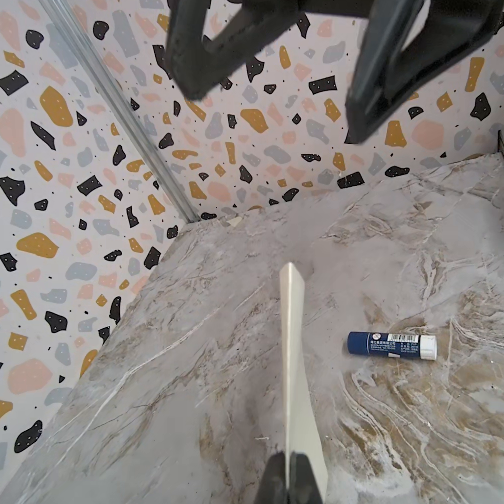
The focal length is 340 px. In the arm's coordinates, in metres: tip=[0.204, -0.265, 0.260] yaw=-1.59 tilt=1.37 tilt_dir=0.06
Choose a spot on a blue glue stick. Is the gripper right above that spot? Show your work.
Blue glue stick: at (366, 343)
Spot straight below the gripper: below the image
Offset right in the image ~ 0.013 m
Offset up in the image ~ 0.224 m
Image right, in the arm's axes = (cos(yaw), sin(yaw)) = (cos(-1.59), sin(-1.59)) = (-0.019, -1.000)
Image up, in the arm's axes = (-sin(yaw), cos(yaw)) = (1.000, -0.019)
Move = offset right * image right + offset up * image up = 0.013 * (-0.019, -1.000) + 0.224 * (1.000, -0.019) = (0.224, -0.017) m
Target = tip + move = (0.204, -0.265) + (0.224, -0.017) = (0.428, -0.282) m
Length of the move = sqrt(0.224**2 + (-0.017)**2) = 0.225 m
Lined up (within 0.02 m)? 0.225 >= 0.02, so no
